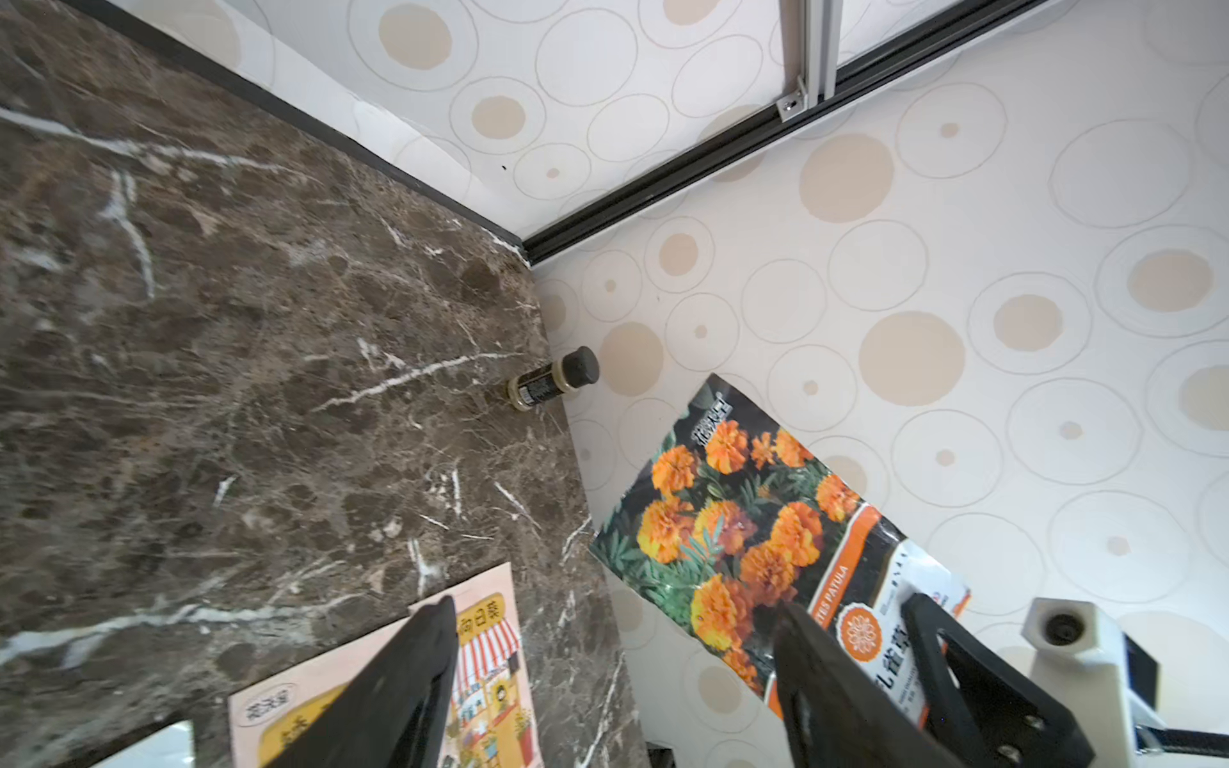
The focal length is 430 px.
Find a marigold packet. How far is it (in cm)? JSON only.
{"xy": [736, 529], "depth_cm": 22.3}
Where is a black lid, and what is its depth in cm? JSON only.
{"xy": [582, 369], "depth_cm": 46.1}
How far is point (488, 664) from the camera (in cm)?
36.3
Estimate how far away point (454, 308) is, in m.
0.460
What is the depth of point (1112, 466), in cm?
43.8
